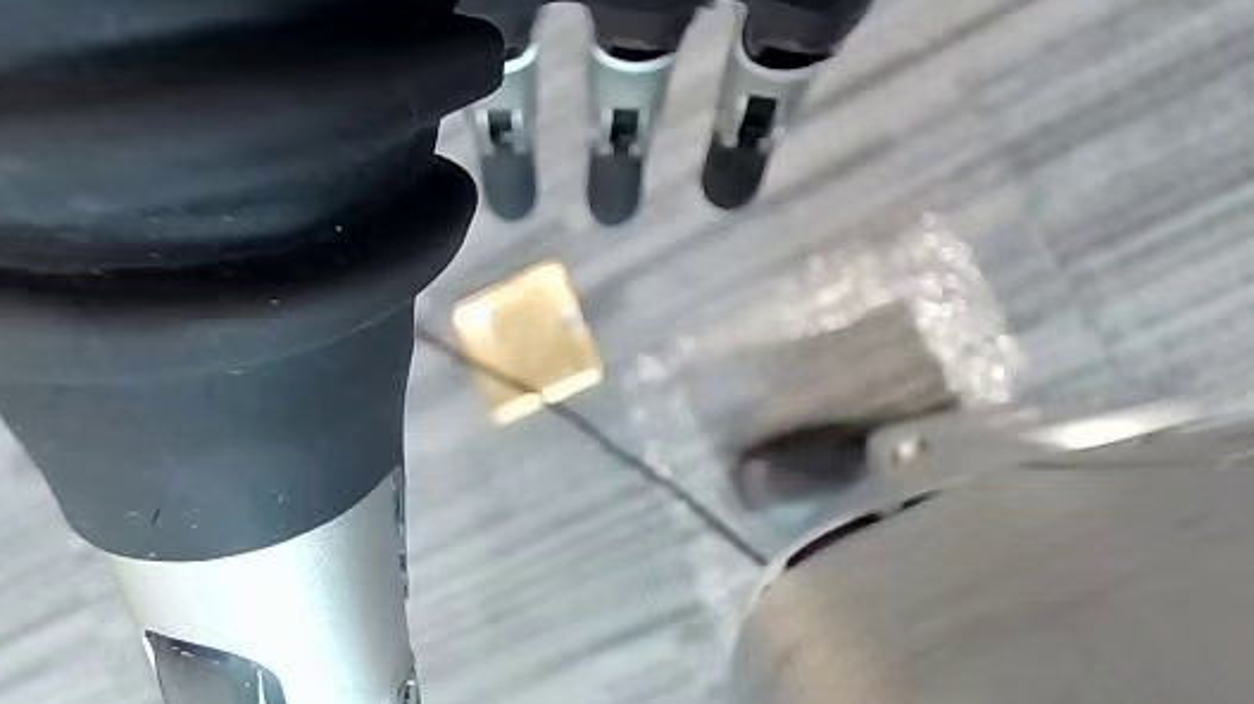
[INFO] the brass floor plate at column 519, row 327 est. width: 110 mm
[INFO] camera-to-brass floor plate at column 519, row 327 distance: 692 mm
